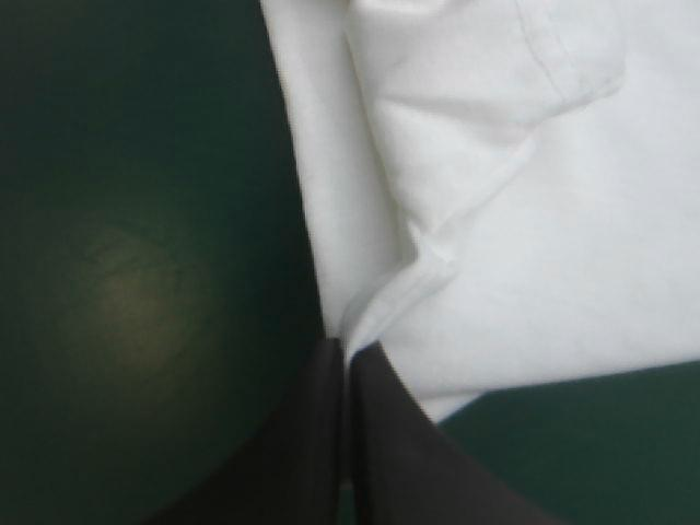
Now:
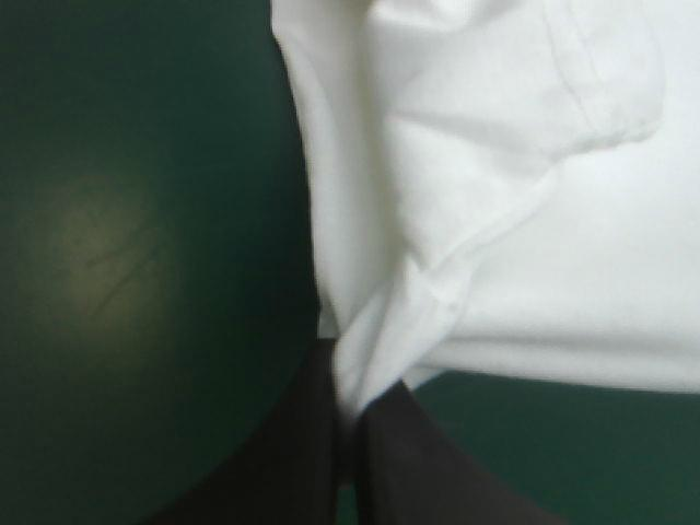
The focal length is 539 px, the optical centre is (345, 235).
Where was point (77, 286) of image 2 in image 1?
[128, 408]
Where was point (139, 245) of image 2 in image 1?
[183, 365]
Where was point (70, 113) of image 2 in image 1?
[109, 248]
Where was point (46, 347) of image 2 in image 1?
[104, 469]
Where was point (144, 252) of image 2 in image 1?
[188, 371]
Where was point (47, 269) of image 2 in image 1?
[99, 395]
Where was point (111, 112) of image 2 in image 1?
[146, 243]
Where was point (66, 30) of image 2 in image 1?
[99, 172]
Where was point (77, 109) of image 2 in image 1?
[115, 244]
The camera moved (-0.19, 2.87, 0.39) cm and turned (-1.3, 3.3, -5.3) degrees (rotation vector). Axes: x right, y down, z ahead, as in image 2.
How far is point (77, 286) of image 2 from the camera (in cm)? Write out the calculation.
In image 1: (128, 408)
Lens distortion: small
With the camera's turn undone = (128, 408) rotated by (1.3, -3.3, 5.3) degrees = (78, 376)
Shift in y = 376 - 286 = 90 px
Pixels from centre = 376 - 235 = 141 px
Depth = (focal length * move down - pixels from centre * move ahead) / shift = (539 * 2.87 - 141 * 0.39) / 90 = (1546.93 - 54.99) / 90 = 1491.94 / 90 = 16.6 cm
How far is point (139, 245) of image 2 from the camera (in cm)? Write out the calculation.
In image 1: (183, 365)
Lens distortion: small
With the camera's turn undone = (183, 365) rotated by (1.3, -3.3, 5.3) degrees = (138, 337)
Shift in y = 337 - 245 = 92 px
Pixels from centre = 337 - 235 = 102 px
Depth = (focal length * move down - pixels from centre * move ahead) / shift = (539 * 2.87 - 102 * 0.39) / 92 = (1546.93 - 39.78) / 92 = 1507.15 / 92 = 16.4 cm
